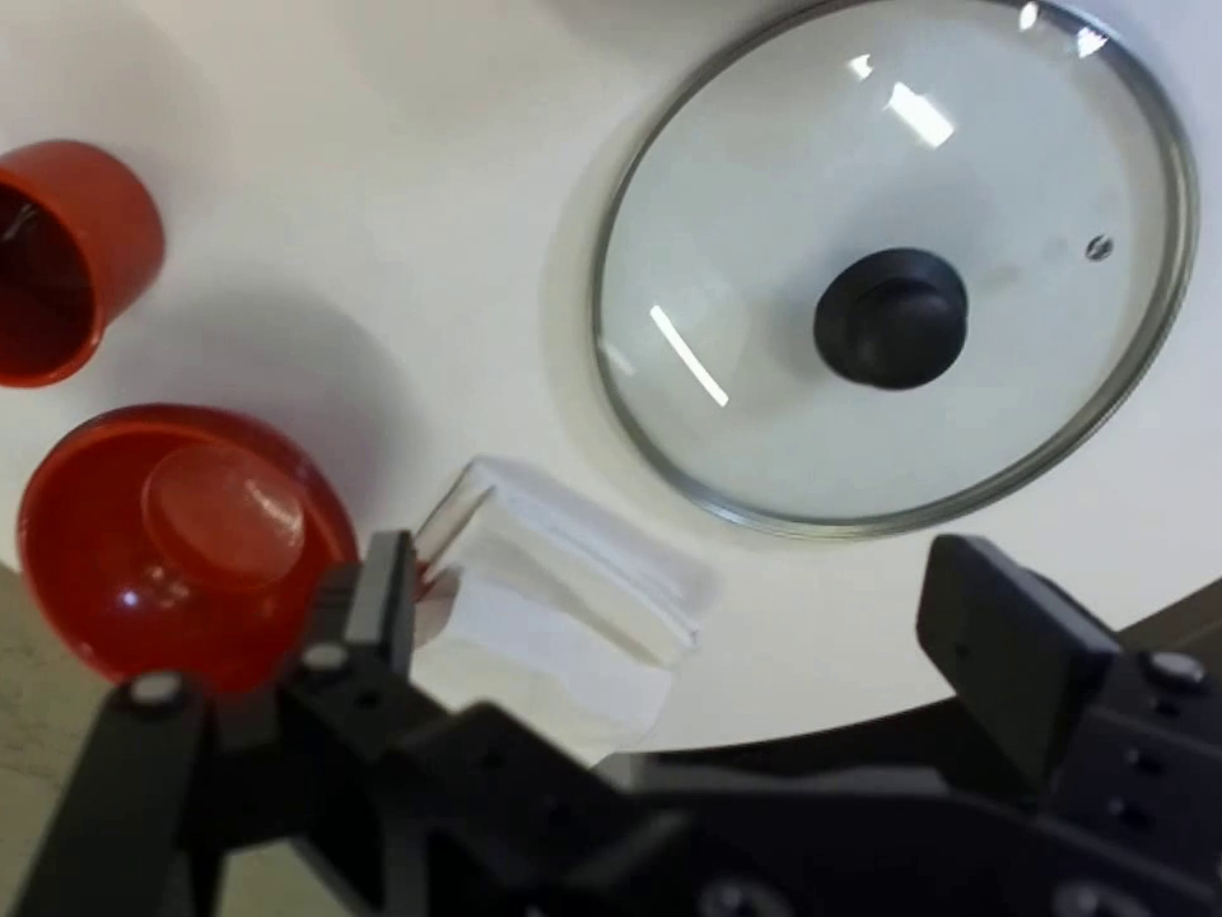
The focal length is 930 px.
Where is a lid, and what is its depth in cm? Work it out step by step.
Position in the image: (891, 263)
Endpoints: (596, 268), (1188, 268)
Span in the image = 1188 - 596 = 592 px
Real span ≈ 24.6 cm
Depth = focal length · real span / span in the image = 930 · 24.6 / 592 = 38.6 cm
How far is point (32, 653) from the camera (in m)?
1.595
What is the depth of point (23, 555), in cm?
44.7
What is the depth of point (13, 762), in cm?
171.7
